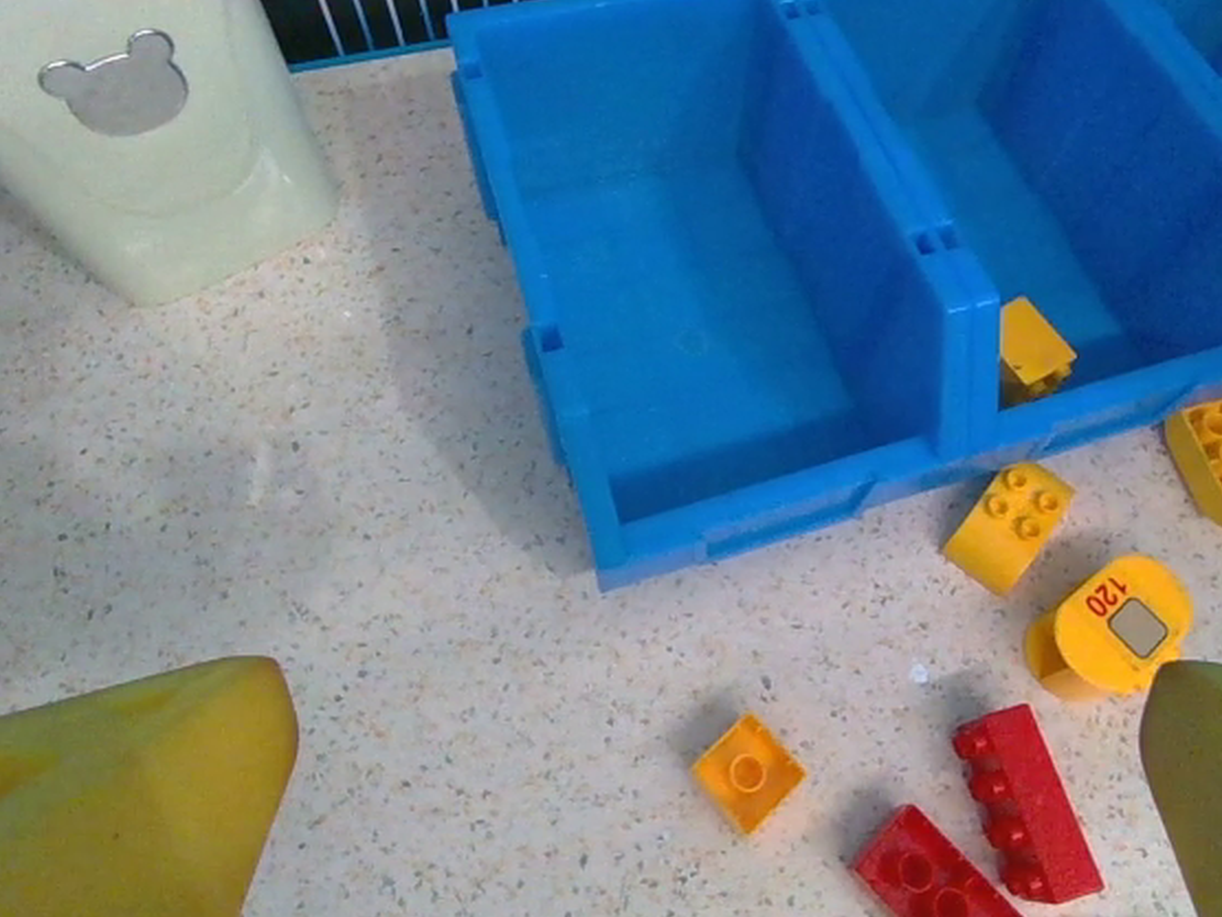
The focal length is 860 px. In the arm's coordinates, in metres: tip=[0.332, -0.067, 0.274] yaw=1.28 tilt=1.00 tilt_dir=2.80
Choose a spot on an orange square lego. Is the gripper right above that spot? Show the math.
Orange square lego: pixel (748, 772)
Where the gripper would land: (660, 836)
Offset right in the image ≈ 0.031 m
Offset up in the image ≈ 0.021 m
Image right, in the arm's axes = (cos(yaw), sin(yaw)) = (cos(1.28), sin(1.28)) = (0.287, 0.958)
Image up, in the arm's axes = (-sin(yaw), cos(yaw)) = (-0.958, 0.287)
Move = offset right × image right + offset up × image up = 0.031 × (0.287, 0.958) + 0.021 × (-0.958, 0.287) = (-0.011, 0.036) m
Target = tip + move = (0.332, -0.067) + (-0.011, 0.036) = (0.321, -0.031) m
Length of the move = √((-0.011)² + 0.036²) = 0.038 m
Lined up (within 0.02 m)? 0.038 ≥ 0.02, so no
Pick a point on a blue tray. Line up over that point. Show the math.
Blue tray: pixel (776, 183)
Where the gripper would land: (660, 836)
Offset right in the image ≈ 0.049 m
Offset up in the image ≈ 0.294 m
Image right, in the arm's axes = (cos(yaw), sin(yaw)) = (cos(1.28), sin(1.28)) = (0.287, 0.958)
Image up, in the arm's axes = (-sin(yaw), cos(yaw)) = (-0.958, 0.287)
Move = offset right × image right + offset up × image up = 0.049 × (0.287, 0.958) + 0.294 × (-0.958, 0.287) = (-0.268, 0.131) m
Target = tip + move = (0.332, -0.067) + (-0.268, 0.131) = (0.064, 0.064) m
Length of the move = √((-0.268)² + 0.131²) = 0.298 m
Lined up before the move (within 0.02 m)? 0.298 ≥ 0.02, so no
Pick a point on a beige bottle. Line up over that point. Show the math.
Beige bottle: pixel (157, 141)
Where the gripper would land: (660, 836)
Offset right in the image ≈ -0.218 m
Offset up in the image ≈ 0.247 m
Image right, in the arm's axes = (cos(yaw), sin(yaw)) = (cos(1.28), sin(1.28)) = (0.287, 0.958)
Image up, in the arm's axes = (-sin(yaw), cos(yaw)) = (-0.958, 0.287)
Move = offset right × image right + offset up × image up = -0.218 × (0.287, 0.958) + 0.247 × (-0.958, 0.287) = (-0.299, -0.138) m
Target = tip + move = (0.332, -0.067) + (-0.299, -0.138) = (0.033, -0.205) m
Length of the move = √((-0.299)² + (-0.138)²) = 0.329 m
Lined up before the move (within 0.02 m)? 0.329 ≥ 0.02, so no
